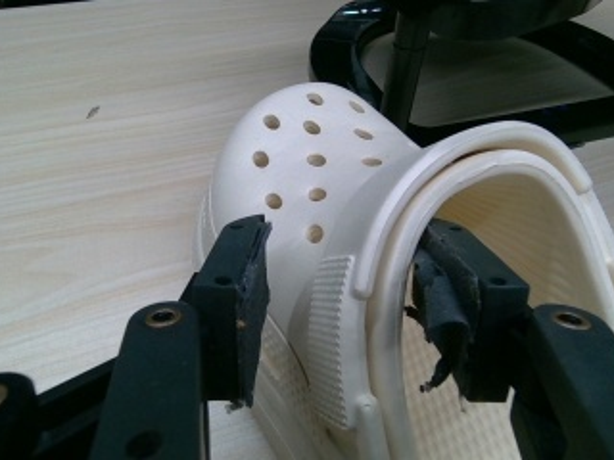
Quick one: the heel strap at pixel [484, 161] or the point at [551, 20], which is farther out from the camera?

The point at [551, 20]

Quick one: the point at [572, 112] or the point at [386, 409], which is farther out from the camera?

The point at [572, 112]

Quick one: the point at [45, 255] or the point at [386, 307], which is farther out from the camera?

The point at [45, 255]

Quick one: the point at [400, 232] or the point at [6, 238], which is farther out from the camera?

The point at [6, 238]

